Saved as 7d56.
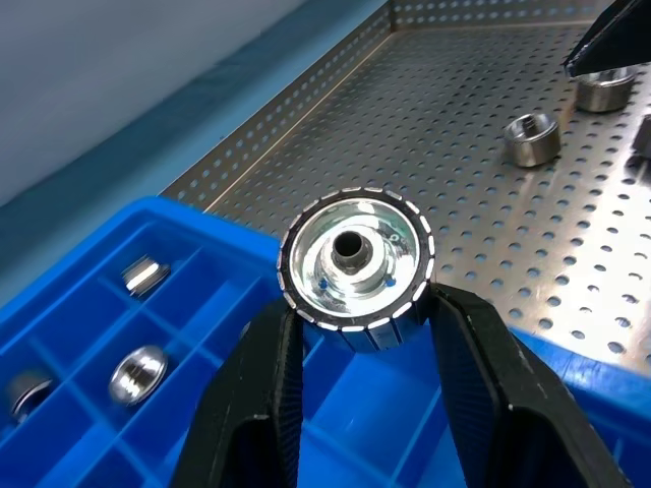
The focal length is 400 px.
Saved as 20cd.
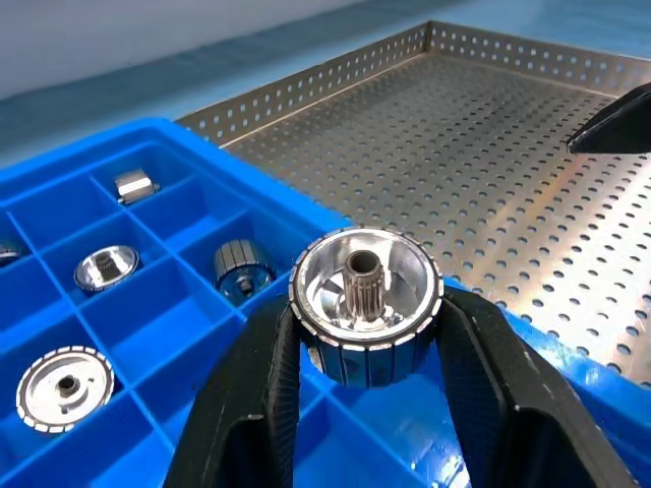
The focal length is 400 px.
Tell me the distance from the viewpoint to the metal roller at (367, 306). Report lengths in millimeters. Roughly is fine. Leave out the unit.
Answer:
88
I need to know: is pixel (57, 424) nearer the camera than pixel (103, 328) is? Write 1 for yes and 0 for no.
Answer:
1
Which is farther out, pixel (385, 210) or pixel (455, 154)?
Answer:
pixel (455, 154)
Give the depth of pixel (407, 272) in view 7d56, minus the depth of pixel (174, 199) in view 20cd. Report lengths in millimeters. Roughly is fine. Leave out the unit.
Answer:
-172
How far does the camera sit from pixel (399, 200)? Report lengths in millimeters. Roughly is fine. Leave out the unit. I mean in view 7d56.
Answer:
103
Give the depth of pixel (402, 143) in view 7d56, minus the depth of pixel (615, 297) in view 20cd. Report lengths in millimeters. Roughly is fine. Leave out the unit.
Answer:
128
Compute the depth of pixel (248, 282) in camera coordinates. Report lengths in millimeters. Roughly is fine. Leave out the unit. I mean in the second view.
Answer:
218
